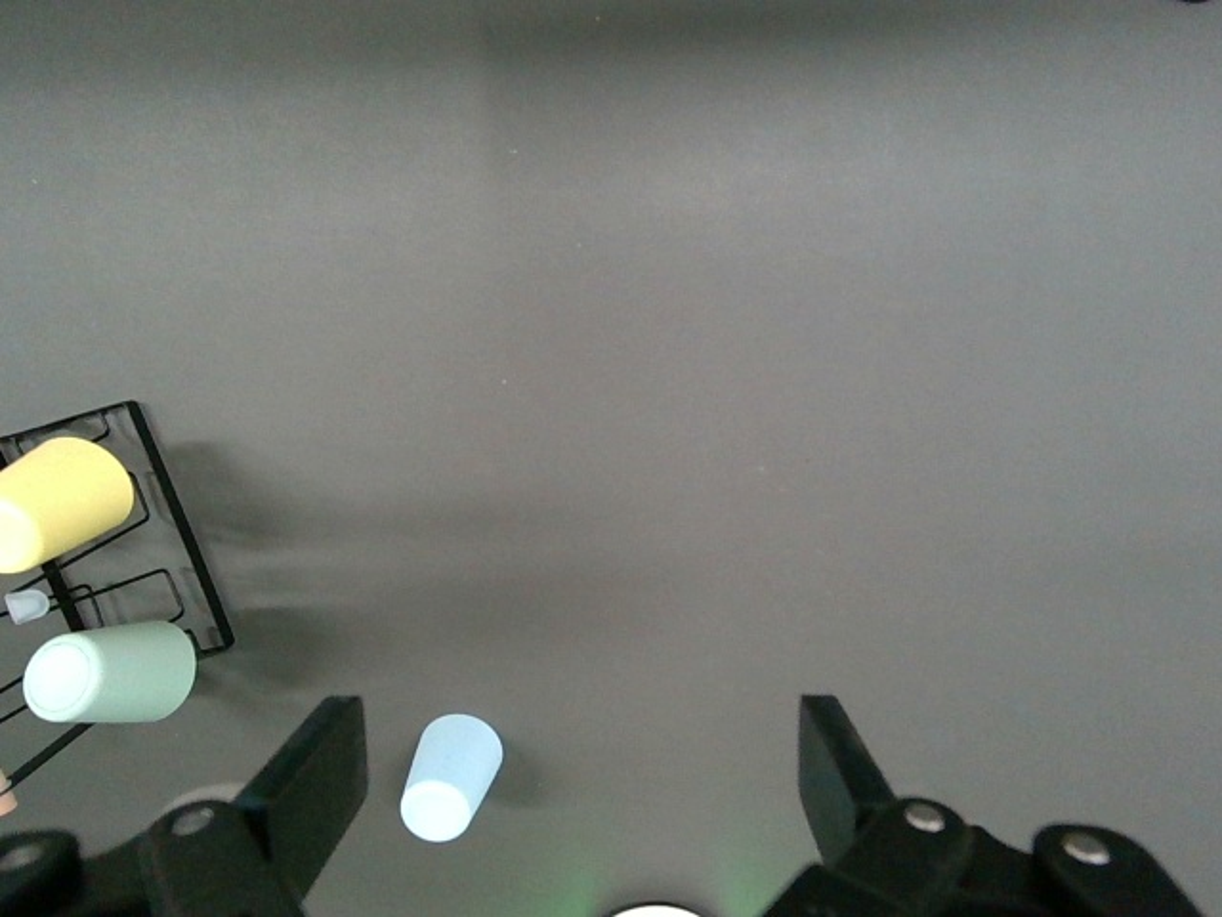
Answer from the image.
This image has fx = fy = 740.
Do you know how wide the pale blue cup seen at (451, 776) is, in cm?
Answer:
My estimate is 6.6 cm.
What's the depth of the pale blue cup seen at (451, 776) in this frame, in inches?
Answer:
I'd say 23.2 in.
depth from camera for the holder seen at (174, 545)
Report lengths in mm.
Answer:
Close to 629 mm.
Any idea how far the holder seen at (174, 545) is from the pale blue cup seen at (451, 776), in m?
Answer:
0.308 m
